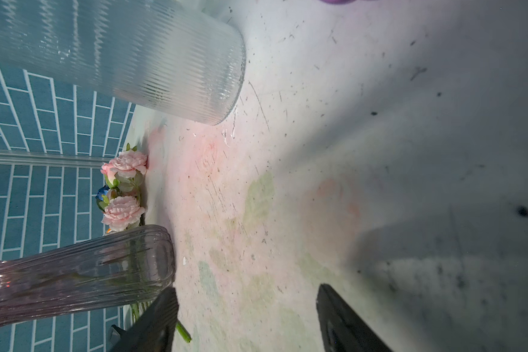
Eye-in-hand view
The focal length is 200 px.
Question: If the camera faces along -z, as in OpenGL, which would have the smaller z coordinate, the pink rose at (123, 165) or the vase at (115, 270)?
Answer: the pink rose

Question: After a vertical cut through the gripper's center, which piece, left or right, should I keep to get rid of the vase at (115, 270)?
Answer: right

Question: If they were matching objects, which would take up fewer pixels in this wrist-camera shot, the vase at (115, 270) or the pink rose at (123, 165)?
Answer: the pink rose

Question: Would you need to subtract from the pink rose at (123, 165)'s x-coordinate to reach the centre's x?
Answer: no

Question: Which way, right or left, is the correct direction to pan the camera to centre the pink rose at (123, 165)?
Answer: left

